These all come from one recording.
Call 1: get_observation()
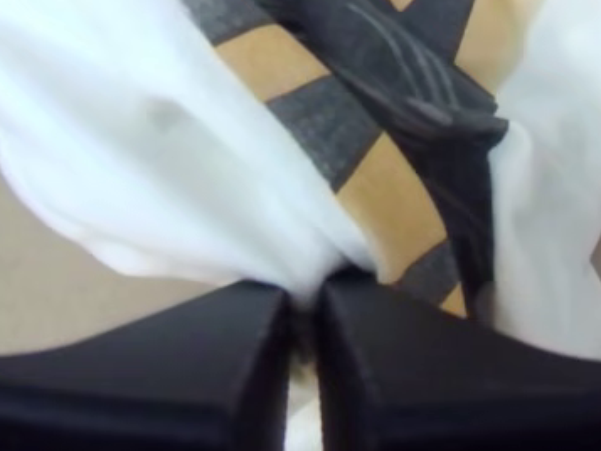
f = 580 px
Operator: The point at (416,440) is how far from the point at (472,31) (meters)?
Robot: Approx. 0.149 m
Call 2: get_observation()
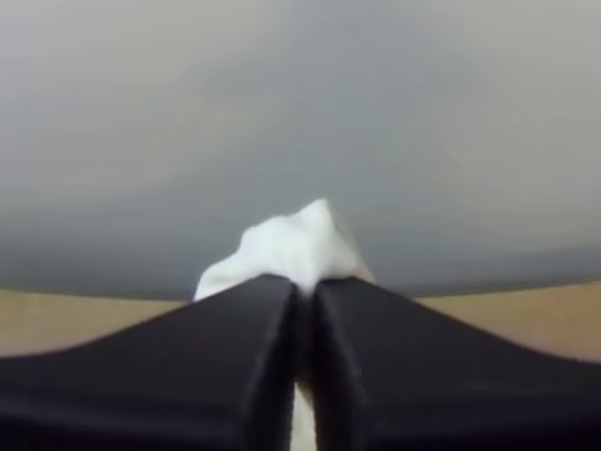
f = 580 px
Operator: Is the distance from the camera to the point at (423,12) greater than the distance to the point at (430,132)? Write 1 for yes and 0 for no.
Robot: 0
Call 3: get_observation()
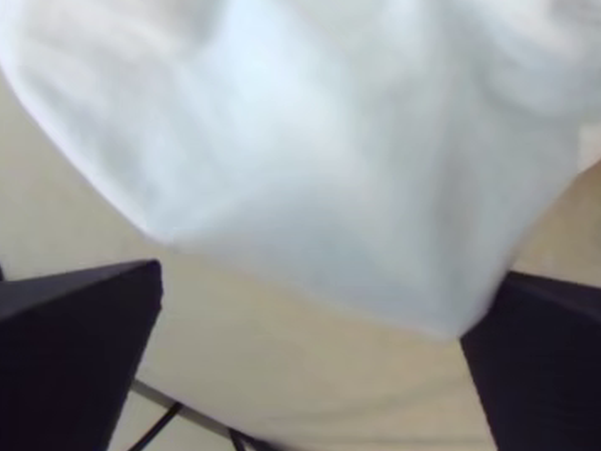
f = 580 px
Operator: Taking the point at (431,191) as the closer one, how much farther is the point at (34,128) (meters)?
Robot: Approx. 0.101 m
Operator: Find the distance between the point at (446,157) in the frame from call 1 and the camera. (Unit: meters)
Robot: Approx. 0.150 m
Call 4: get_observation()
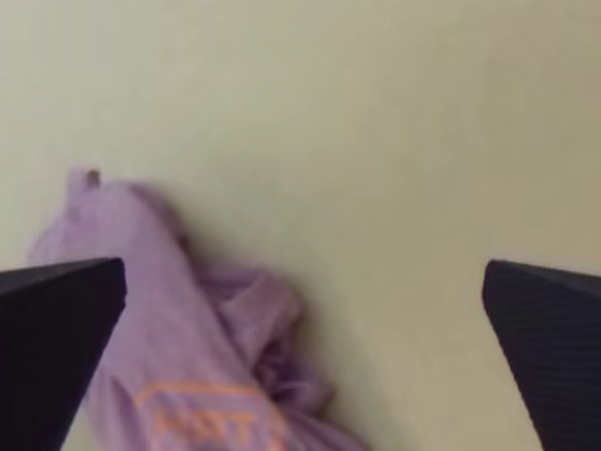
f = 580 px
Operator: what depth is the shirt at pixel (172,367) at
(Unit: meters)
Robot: Approx. 0.321 m
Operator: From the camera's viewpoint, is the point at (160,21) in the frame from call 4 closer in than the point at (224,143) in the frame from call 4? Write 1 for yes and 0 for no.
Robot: 0
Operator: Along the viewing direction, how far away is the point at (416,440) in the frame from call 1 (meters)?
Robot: Approx. 0.040 m
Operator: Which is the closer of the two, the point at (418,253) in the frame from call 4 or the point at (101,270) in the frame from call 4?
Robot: The point at (101,270) in the frame from call 4
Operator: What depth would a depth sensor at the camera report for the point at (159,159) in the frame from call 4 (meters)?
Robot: Approx. 0.431 m
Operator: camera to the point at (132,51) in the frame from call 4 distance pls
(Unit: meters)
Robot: Approx. 0.477 m
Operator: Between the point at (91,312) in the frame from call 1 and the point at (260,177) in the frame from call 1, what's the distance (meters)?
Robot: Approx. 0.143 m
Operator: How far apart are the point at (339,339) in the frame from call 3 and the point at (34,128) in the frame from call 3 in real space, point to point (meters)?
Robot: Approx. 0.142 m
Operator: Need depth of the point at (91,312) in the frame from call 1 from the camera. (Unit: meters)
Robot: Approx. 0.222 m
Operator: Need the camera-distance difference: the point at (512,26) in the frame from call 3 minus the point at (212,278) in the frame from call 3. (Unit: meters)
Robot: Approx. -0.119 m
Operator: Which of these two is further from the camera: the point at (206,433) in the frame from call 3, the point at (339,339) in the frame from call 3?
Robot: The point at (206,433) in the frame from call 3
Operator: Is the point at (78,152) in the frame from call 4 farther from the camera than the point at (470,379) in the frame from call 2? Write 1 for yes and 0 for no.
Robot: 1
